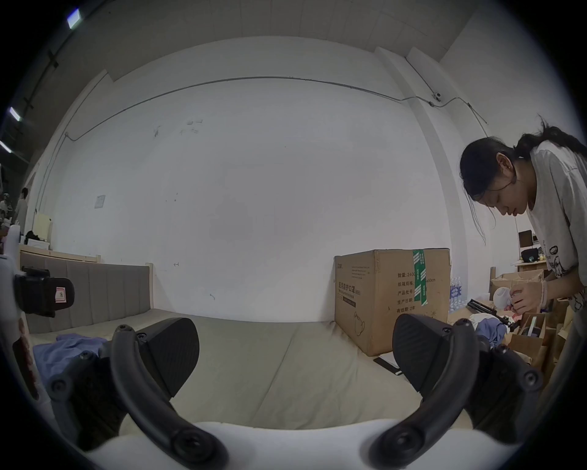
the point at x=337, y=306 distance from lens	118.4 cm.
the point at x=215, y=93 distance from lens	155.4 cm.
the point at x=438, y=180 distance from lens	155.4 cm.
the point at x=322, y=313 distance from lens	121.8 cm.
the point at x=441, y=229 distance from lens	144.2 cm.
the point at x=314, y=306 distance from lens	122.4 cm.
